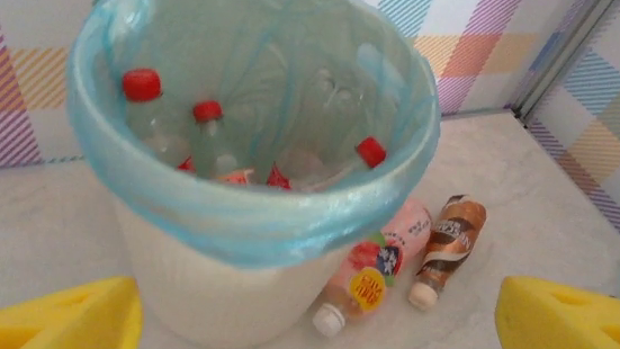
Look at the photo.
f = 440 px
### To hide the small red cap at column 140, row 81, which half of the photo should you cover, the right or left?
Left.

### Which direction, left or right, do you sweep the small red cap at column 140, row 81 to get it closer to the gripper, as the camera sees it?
Right.

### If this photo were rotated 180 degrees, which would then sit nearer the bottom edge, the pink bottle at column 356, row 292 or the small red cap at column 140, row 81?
The small red cap.

